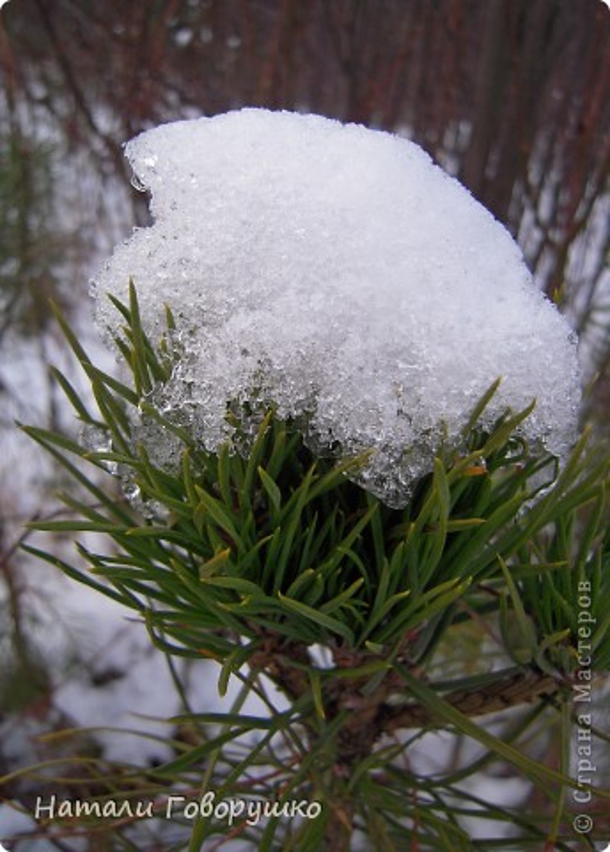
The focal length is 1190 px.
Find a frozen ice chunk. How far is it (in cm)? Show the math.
Pixel: (337, 290)
Endpoints: (135, 176), (575, 407)
Apparent span = sqrt((575 - 135)**2 + (407 - 176)**2) = 497 px
Actual span ~ 8.5 cm
Depth = focal length * actual span / apparent span = 1190 * 8.5 / 497 = 20.4 cm
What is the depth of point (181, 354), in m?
0.205
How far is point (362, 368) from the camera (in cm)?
19.8
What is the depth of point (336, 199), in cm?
20.7
